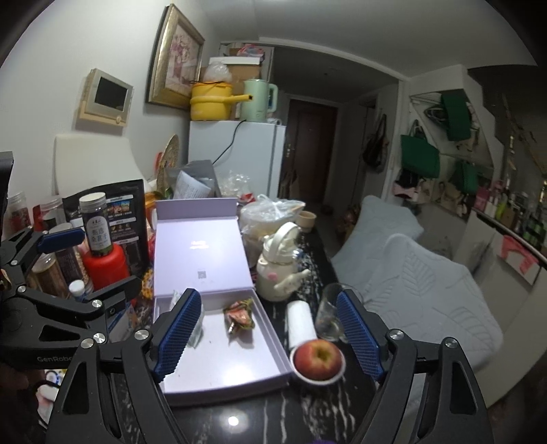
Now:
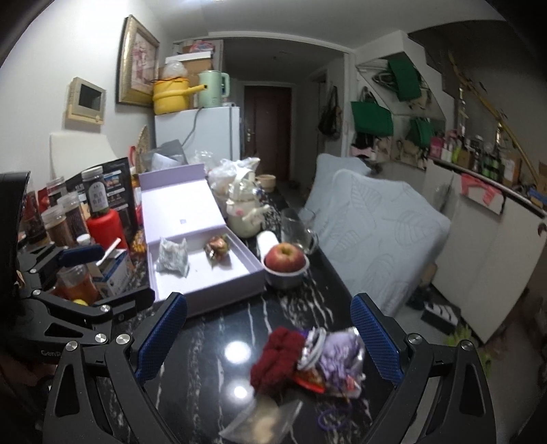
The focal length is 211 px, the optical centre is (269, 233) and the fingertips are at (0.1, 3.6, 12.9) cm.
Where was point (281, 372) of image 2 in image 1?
out of view
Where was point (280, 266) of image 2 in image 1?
[312, 373]
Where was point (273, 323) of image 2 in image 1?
[290, 429]
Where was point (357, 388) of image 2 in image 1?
out of view
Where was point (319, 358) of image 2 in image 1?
out of view
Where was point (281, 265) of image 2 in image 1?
[313, 372]
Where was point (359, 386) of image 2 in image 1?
out of view
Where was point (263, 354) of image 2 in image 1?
out of view
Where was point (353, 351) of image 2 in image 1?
out of view
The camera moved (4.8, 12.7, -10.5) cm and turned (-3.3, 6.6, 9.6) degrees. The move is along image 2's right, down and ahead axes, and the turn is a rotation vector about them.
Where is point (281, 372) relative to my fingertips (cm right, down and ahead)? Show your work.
Same point in image 1: out of view, so can't triangulate
Depth by eye ≈ 21.1 cm
Right of the camera ≈ 1.5 cm
Down from the camera ≈ 16.6 cm
From the fingertips = (right, down, depth) − fingertips = (1.5, 16.6, 21.1) − (0.1, 3.6, 12.9) = (1.4, 13.0, 8.2) cm
Is that point where the fingertips would close? no
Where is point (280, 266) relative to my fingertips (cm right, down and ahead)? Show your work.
Same point in image 1: (312, 373)
Lens distortion: too large to triangulate
Depth by eye ≈ 39.4 cm
Right of the camera = (x − centre x) × depth / focal length = (280 − 269) × 39.4 / 211 = 2.1 cm
Down from the camera = (y − centre y) × depth / focal length = (266 − 233) × 39.4 / 211 = 6.2 cm
From the fingertips = (right, down, depth) − fingertips = (2.1, 6.2, 39.4) − (0.1, 3.6, 12.9) = (2.0, 2.6, 26.5) cm
Is that point where the fingertips would close? no
